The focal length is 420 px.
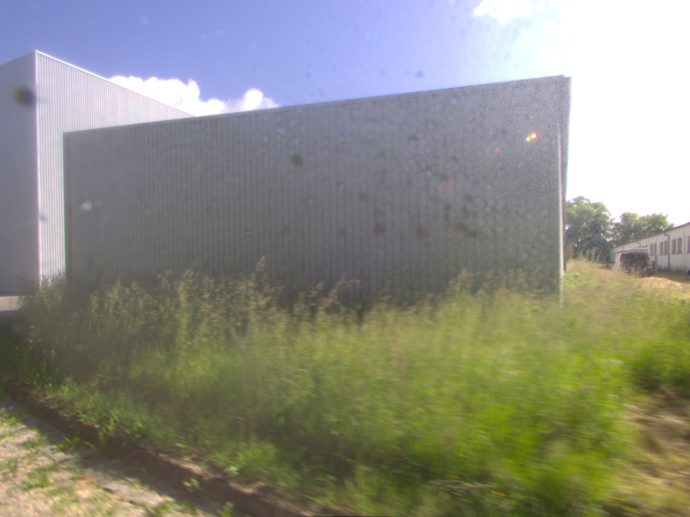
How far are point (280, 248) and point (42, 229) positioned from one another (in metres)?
23.7

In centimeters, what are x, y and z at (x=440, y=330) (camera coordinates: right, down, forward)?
(100, 73, 443)

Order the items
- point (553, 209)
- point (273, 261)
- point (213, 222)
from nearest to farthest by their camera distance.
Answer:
point (553, 209) → point (273, 261) → point (213, 222)

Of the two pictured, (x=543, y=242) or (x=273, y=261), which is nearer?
(x=543, y=242)

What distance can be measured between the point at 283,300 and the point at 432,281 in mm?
3460

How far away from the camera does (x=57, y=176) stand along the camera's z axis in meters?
27.2

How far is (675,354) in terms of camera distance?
15.8 feet

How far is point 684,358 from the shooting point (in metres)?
4.69

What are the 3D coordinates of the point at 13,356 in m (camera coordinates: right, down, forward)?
(-5.05, 1.44, 6.43)

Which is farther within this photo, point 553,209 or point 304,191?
point 304,191

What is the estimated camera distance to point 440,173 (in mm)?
8288

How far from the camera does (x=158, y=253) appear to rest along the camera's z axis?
11.9m

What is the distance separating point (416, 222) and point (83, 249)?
10973mm

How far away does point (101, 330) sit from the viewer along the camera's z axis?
19.9 feet

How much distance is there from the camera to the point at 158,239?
11.9 m

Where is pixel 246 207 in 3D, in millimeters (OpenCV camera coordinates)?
(-2425, -1201, 10468)

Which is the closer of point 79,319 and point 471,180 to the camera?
point 79,319

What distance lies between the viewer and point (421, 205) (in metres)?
8.43

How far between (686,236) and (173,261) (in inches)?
1728

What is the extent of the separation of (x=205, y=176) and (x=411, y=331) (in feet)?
27.0

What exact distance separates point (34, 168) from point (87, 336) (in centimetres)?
2679

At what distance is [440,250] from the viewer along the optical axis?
8.26 m

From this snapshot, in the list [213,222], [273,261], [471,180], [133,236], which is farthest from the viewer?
[133,236]
